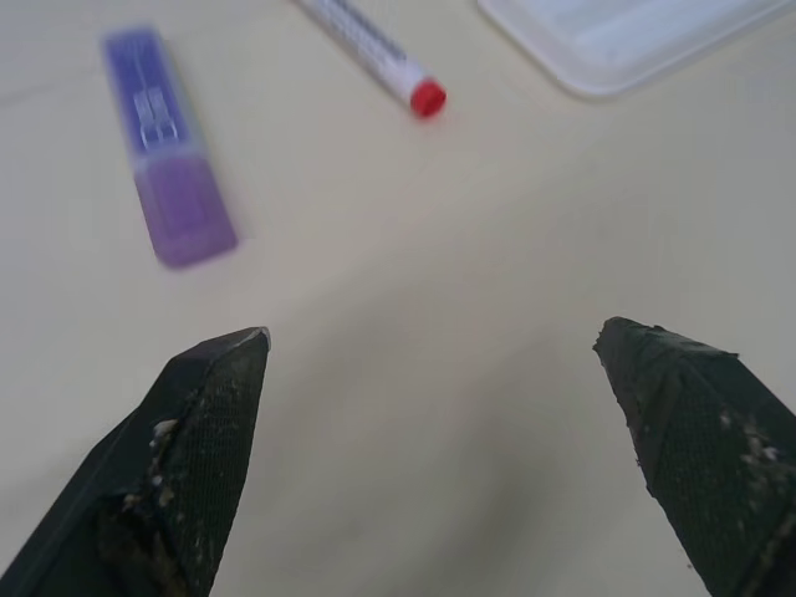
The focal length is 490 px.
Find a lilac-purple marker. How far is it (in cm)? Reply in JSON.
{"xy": [187, 217], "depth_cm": 17.1}
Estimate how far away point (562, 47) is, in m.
0.219
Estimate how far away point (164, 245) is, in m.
0.166
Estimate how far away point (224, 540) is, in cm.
7.5
